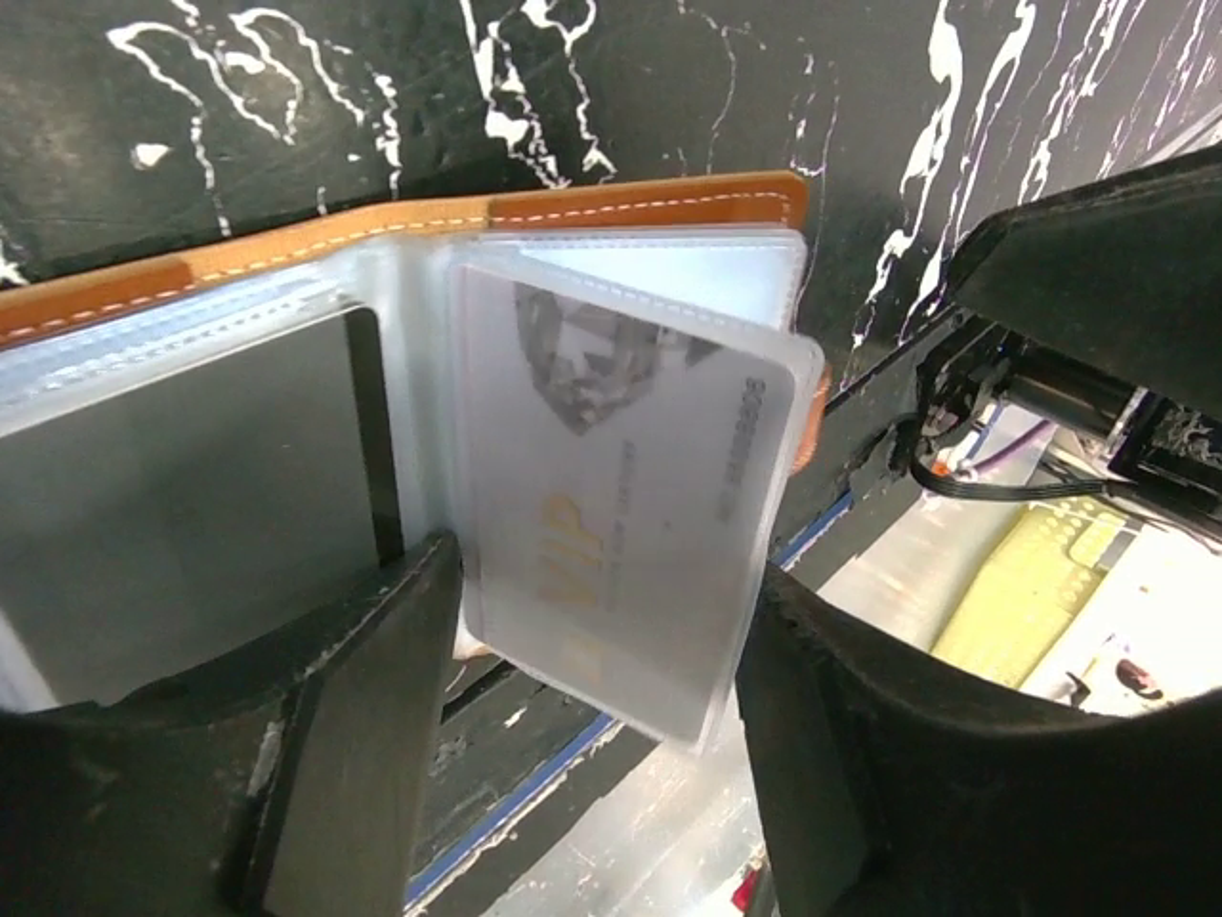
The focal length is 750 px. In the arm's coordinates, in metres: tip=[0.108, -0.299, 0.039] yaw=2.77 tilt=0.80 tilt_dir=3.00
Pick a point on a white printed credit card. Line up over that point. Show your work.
White printed credit card: pixel (631, 425)
Spot straight below the gripper: (588, 559)
Offset right in the image ~ -0.007 m, ignoring height (the point only appears right of the landing spot because of the viewpoint)
Offset up in the image ~ 0.046 m
Image right, in the arm's axes = (cos(yaw), sin(yaw)) = (cos(2.77), sin(2.77)) = (-0.932, 0.363)
Image up, in the arm's axes = (-sin(yaw), cos(yaw)) = (-0.363, -0.932)
Move = offset right * image right + offset up * image up = -0.007 * (-0.932, 0.363) + 0.046 * (-0.363, -0.932) = (-0.010, -0.045) m
Goal = tip + move = (0.108, -0.299) + (-0.010, -0.045) = (0.098, -0.344) m
Length of the move = sqrt((-0.010)**2 + (-0.045)**2) = 0.046 m
Lined up to begin with (within 0.02 m)? 0.046 >= 0.02, so no
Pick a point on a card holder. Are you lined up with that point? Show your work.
Card holder: pixel (218, 453)
Spot straight below the gripper: (588, 559)
Offset right in the image ~ -0.052 m
Offset up in the image ~ 0.049 m
Image right, in the arm's axes = (cos(yaw), sin(yaw)) = (cos(2.77), sin(2.77)) = (-0.932, 0.363)
Image up, in the arm's axes = (-sin(yaw), cos(yaw)) = (-0.363, -0.932)
Move = offset right * image right + offset up * image up = -0.052 * (-0.932, 0.363) + 0.049 * (-0.363, -0.932) = (0.031, -0.065) m
Goal = tip + move = (0.108, -0.299) + (0.031, -0.065) = (0.139, -0.364) m
Length of the move = sqrt(0.031**2 + (-0.065)**2) = 0.072 m
Lined up (within 0.02 m)? 0.072 >= 0.02, so no
